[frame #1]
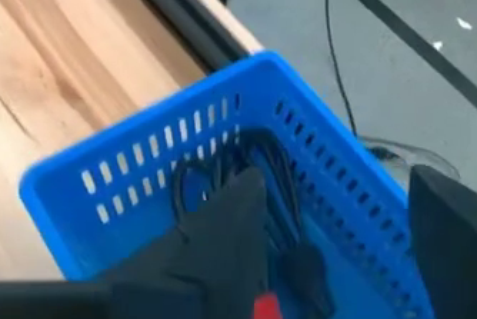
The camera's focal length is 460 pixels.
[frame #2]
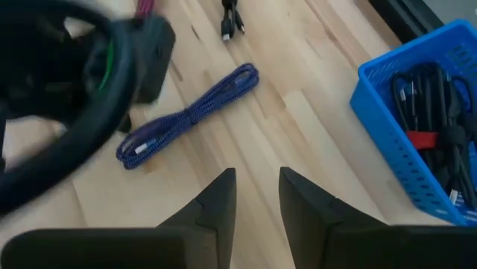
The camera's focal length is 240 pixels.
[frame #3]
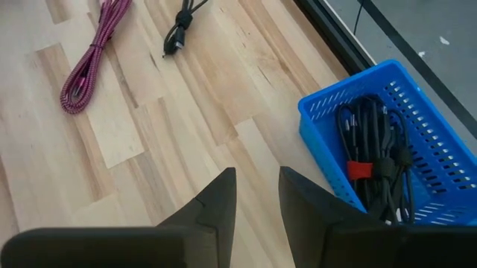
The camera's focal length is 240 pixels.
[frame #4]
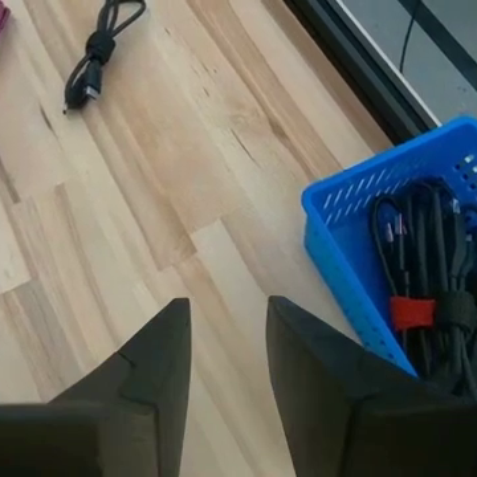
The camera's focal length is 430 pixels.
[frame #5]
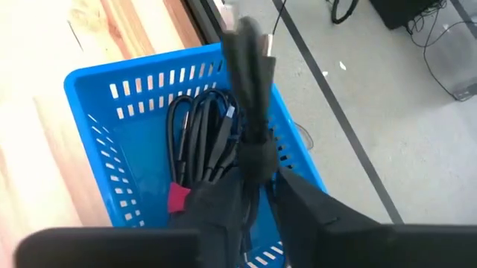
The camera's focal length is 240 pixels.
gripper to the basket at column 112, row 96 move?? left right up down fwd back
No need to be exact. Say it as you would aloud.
left eight centimetres, then up three centimetres, then forward four centimetres
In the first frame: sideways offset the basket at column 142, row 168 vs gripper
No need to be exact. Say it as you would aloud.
left eight centimetres
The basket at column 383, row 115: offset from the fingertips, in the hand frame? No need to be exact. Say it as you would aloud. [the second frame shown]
right eleven centimetres, then up zero centimetres, then forward ten centimetres
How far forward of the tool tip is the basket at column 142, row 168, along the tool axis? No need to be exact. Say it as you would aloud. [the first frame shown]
eight centimetres
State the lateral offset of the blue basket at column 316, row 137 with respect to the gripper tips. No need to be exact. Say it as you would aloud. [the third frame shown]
right six centimetres
